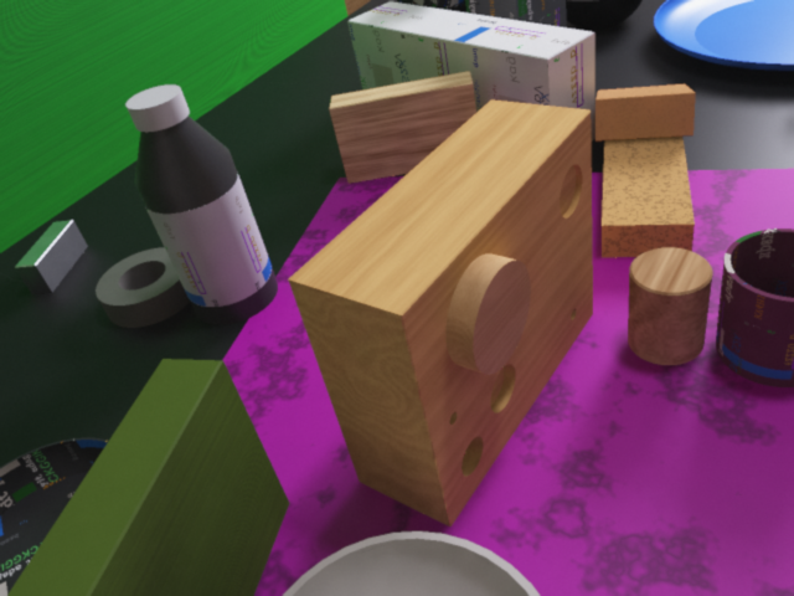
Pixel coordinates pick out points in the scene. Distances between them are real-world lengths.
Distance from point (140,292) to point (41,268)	10.0 centimeters
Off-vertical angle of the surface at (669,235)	0°
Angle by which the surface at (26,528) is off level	0°
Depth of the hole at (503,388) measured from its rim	0.6 centimeters
